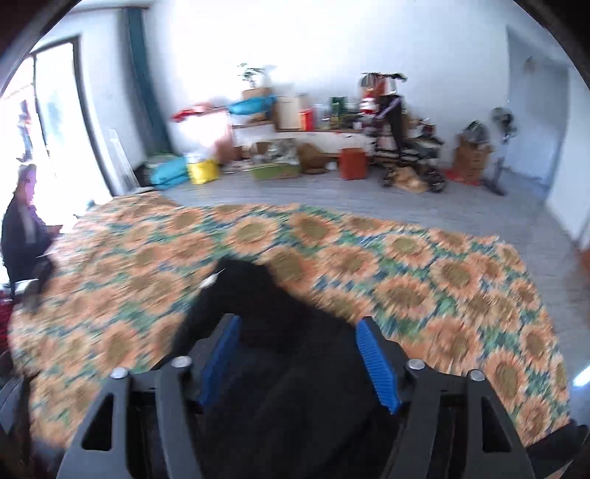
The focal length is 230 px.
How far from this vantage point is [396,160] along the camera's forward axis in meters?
1.729

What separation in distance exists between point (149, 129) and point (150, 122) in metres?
0.087

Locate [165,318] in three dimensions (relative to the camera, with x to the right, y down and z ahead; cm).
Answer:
(-14.1, 6.5, 20.7)

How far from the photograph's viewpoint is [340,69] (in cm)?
163.6

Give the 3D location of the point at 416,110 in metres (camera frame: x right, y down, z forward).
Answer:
(1.256, -1.547, 1.762)

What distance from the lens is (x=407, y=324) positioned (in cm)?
20.3

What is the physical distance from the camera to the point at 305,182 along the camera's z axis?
1814 millimetres

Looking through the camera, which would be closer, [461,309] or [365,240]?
[461,309]

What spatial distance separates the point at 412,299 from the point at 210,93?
109.27 inches

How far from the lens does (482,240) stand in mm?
290

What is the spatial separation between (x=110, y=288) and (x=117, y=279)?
1.7 cm

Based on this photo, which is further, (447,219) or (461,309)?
(447,219)

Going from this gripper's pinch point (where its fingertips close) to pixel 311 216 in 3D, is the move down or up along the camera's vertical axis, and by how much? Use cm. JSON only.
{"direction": "up", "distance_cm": 9.7}

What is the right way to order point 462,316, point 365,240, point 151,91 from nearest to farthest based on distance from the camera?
point 462,316
point 365,240
point 151,91

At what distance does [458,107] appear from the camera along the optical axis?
5.156 ft

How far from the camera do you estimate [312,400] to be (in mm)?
154

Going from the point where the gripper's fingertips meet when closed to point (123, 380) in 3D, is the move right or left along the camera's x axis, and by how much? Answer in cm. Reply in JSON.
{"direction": "left", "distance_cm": 6.2}

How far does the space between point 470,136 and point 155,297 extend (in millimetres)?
2822

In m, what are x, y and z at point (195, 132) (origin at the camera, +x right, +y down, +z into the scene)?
(-1.149, -1.421, 2.096)

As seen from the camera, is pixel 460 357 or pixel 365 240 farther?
pixel 365 240

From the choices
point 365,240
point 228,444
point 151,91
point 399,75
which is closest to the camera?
point 228,444

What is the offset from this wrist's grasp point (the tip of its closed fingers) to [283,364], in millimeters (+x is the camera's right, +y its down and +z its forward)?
(-13, 56, 50)

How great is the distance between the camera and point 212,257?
270 mm

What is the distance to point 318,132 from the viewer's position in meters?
1.848

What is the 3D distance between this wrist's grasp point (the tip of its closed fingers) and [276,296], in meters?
0.099

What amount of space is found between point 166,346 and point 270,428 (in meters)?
0.127

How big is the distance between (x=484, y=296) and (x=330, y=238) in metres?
0.227
